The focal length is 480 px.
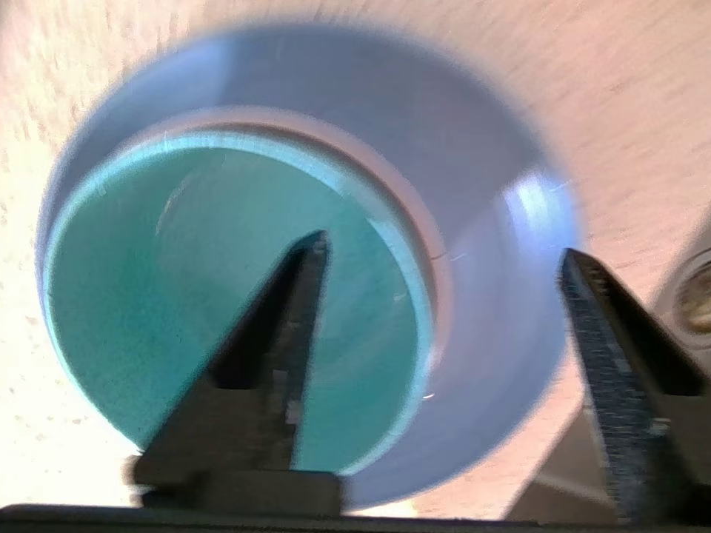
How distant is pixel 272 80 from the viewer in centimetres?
17.6

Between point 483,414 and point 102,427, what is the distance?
0.170m

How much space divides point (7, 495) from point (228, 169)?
0.601 ft

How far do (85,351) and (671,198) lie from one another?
0.799 ft

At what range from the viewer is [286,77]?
0.175m

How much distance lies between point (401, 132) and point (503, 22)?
56 millimetres

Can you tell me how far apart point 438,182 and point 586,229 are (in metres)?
0.073

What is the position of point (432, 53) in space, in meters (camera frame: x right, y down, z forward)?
(0.028, -0.078, 0.176)

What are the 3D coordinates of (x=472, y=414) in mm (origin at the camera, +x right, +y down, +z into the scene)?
(54, 68, 219)

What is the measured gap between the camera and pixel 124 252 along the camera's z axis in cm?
18.1

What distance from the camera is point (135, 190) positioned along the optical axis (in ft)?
0.566

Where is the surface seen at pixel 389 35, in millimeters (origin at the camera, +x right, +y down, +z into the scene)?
(13, -82, 171)

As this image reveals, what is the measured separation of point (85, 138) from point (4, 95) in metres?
0.026

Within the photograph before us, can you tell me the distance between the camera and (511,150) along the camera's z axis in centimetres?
18.8

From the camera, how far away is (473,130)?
0.185 m

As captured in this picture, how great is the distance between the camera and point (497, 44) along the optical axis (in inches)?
7.07

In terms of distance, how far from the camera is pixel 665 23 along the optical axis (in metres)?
0.181

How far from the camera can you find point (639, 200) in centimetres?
20.5
